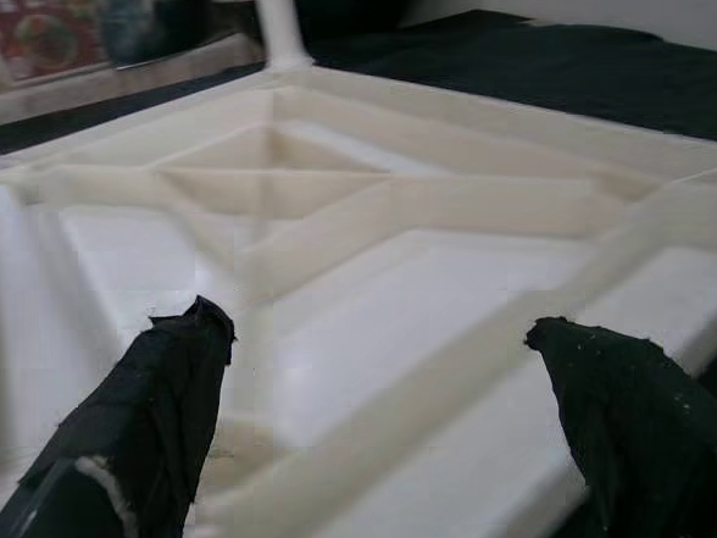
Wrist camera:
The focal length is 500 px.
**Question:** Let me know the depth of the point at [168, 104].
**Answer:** Around 45.9 centimetres.

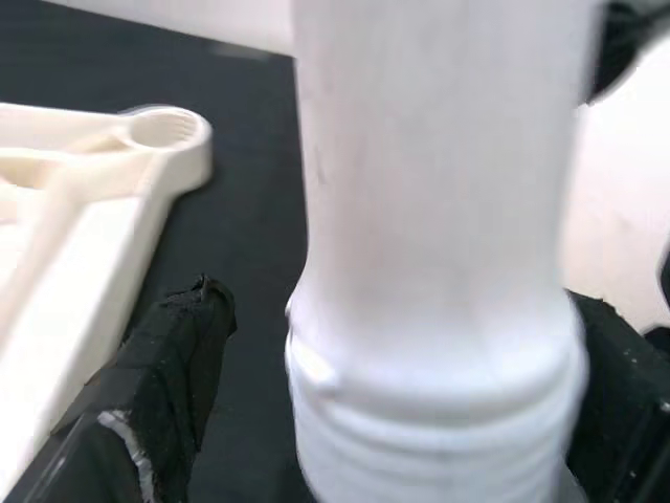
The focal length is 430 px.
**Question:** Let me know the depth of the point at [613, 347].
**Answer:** Around 6.8 centimetres.

